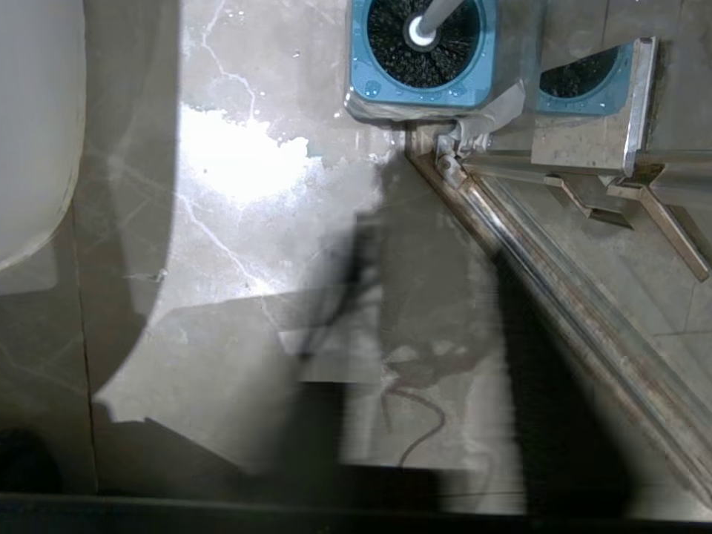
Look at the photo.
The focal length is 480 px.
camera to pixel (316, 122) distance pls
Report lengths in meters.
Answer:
0.501 meters
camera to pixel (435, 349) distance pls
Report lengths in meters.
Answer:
0.566 meters
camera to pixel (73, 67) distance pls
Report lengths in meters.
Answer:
0.463 meters
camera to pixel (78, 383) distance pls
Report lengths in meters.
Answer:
0.544 meters
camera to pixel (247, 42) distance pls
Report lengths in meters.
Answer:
0.476 meters
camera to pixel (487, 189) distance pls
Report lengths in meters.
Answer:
0.465 meters
